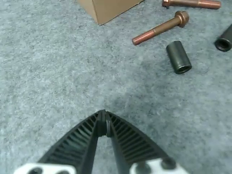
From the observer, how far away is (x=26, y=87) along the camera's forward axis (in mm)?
200

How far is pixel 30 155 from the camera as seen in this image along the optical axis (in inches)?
6.53

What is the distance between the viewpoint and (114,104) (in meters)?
0.179

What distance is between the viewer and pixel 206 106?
169 mm

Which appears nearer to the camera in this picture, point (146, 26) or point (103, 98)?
point (103, 98)

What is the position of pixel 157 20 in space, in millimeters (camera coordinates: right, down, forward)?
(58, -91, 223)

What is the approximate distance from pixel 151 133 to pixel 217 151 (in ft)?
0.200

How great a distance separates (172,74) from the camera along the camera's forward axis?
18.7 centimetres

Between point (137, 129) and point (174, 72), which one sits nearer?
point (137, 129)

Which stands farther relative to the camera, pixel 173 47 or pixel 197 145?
pixel 173 47

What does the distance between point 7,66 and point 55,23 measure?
0.089 meters

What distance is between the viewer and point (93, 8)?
8.04 inches

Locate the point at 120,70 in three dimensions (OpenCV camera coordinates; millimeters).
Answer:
(6, -21, 196)

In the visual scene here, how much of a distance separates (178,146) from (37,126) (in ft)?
0.483

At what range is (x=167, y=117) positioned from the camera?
0.168 meters

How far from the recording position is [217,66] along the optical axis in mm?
186

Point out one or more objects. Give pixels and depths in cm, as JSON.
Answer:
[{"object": "sleeve", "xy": [178, 57], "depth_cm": 18.0}, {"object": "bolt", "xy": [161, 27], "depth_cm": 20.5}]

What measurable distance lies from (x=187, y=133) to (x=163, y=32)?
0.128m
